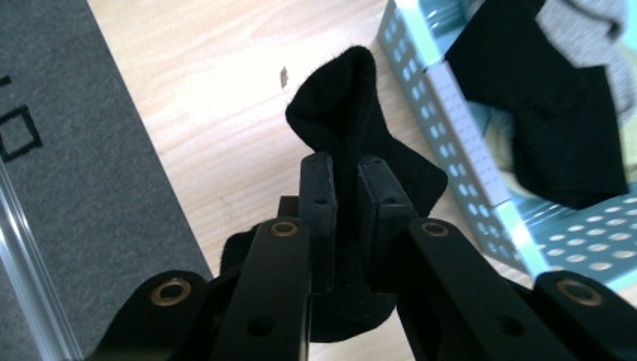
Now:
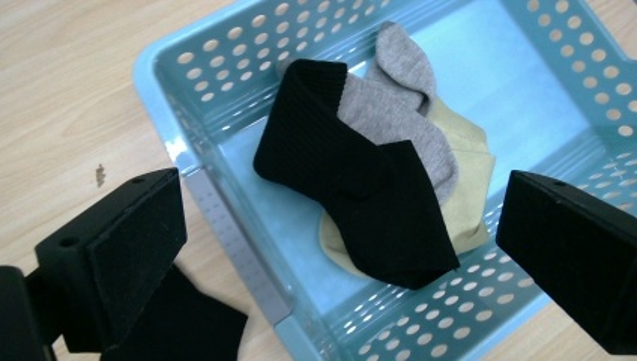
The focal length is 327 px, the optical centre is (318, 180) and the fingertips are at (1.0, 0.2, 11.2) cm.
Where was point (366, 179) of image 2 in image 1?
[560, 97]
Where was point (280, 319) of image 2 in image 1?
[501, 201]
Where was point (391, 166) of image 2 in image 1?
[584, 88]
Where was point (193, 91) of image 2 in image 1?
out of view
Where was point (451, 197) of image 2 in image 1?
[626, 129]
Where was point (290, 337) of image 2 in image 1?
[509, 218]
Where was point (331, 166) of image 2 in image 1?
[531, 80]
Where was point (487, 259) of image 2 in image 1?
out of view
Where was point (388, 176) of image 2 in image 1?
[580, 98]
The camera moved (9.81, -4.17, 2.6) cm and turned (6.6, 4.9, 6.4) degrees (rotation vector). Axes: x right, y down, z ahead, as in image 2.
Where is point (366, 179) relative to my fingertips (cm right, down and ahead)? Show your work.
Same point in image 1: (560, 97)
Lens distortion: small
Without the rotation = (560, 97) rotated by (-6.6, -4.9, -6.4) degrees = (506, 117)
Parallax in x = 506 − 366 = 140 px
Pixels from centre = 506 − 318 = 188 px
Depth = (focal length × move right − pixels from centre × move ahead) ÷ parallax = (327 × 9.81 − 188 × 2.6) ÷ 140 = (3207.87 − 488.8) ÷ 140 = 2719.07 ÷ 140 = 19.4 cm
Right of the camera = (x − centre x) × depth ÷ focal length = (366 − 318) × 19.4 ÷ 327 = 2.8 cm
Down from the camera = (y − centre y) × depth ÷ focal length = (179 − 180) × 19.4 ÷ 327 = -0.1 cm
From the fingertips = (right, down, depth) − fingertips = (2.8, -0.1, 19.4) − (1.0, 0.2, 11.2) = (1.8, -0.3, 8.2) cm
Between the fingers? no
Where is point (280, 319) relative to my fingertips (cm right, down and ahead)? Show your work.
Same point in image 1: (501, 201)
Lens distortion: small
Without the rotation = (501, 201) rotated by (-6.6, -4.9, -6.4) degrees = (471, 219)
Parallax in x = 471 − 280 = 191 px
Pixels from centre = 471 − 318 = 153 px
Depth = (focal length × move right − pixels from centre × move ahead) ÷ parallax = (327 × 9.81 − 153 × 2.6) ÷ 191 = (3207.87 − 397.8) ÷ 191 = 2810.07 ÷ 191 = 14.7 cm
Right of the camera = (x − centre x) × depth ÷ focal length = (280 − 318) × 14.7 ÷ 327 = -1.7 cm
Down from the camera = (y − centre y) × depth ÷ focal length = (319 − 180) × 14.7 ÷ 327 = 6.2 cm
From the fingertips = (right, down, depth) − fingertips = (-1.7, 6.2, 14.7) − (1.0, 0.2, 11.2) = (-2.7, 6.0, 3.5) cm
Between the fingers? no
